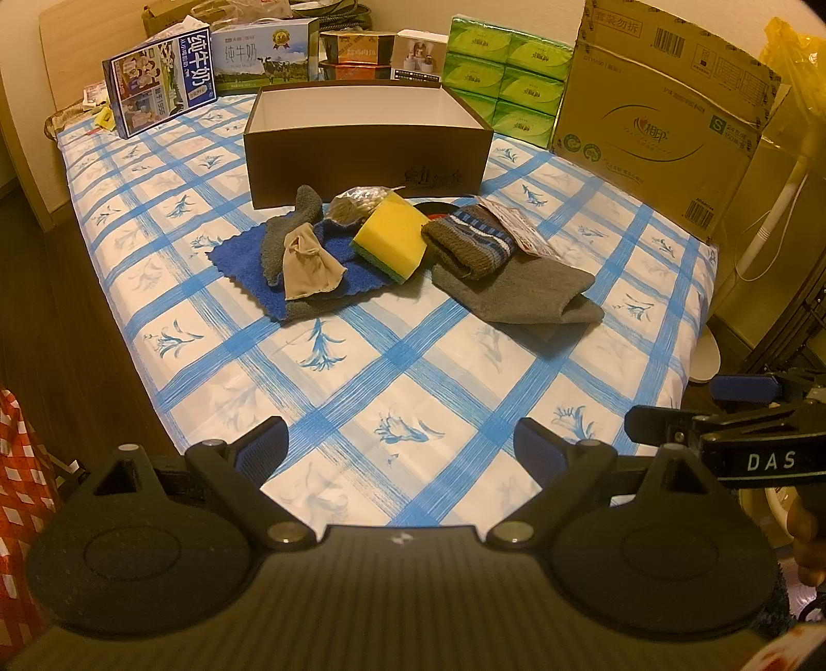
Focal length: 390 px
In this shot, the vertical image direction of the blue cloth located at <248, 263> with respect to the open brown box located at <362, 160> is down.
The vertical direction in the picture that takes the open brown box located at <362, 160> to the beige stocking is down.
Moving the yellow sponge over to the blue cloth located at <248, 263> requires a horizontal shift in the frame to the left.
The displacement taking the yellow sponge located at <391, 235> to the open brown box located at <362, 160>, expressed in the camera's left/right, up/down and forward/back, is 2 inches left, 5 inches up and 4 inches forward.
